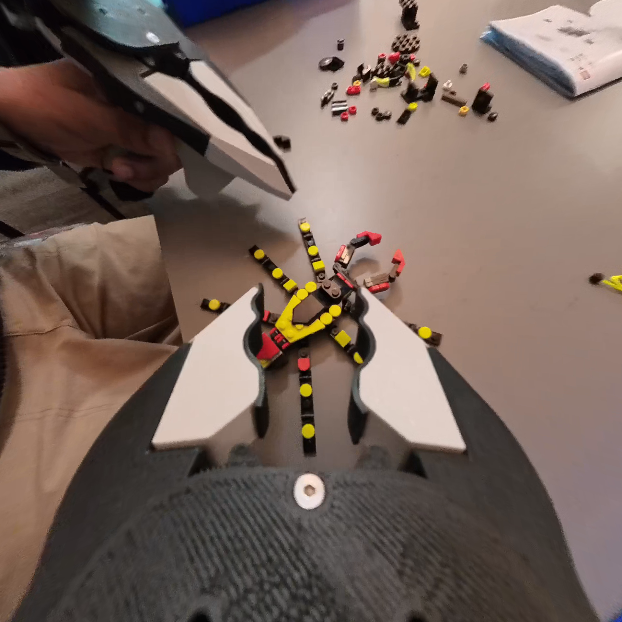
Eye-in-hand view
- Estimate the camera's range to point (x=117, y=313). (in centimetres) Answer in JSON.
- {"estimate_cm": 33.9}
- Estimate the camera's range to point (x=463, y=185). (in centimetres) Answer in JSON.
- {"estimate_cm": 22.7}
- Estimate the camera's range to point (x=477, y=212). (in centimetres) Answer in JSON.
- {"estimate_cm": 21.6}
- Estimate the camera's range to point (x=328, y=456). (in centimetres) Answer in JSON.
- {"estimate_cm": 16.1}
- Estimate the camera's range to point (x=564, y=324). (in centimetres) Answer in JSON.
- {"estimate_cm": 17.8}
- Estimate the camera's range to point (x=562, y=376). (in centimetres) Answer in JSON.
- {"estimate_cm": 16.7}
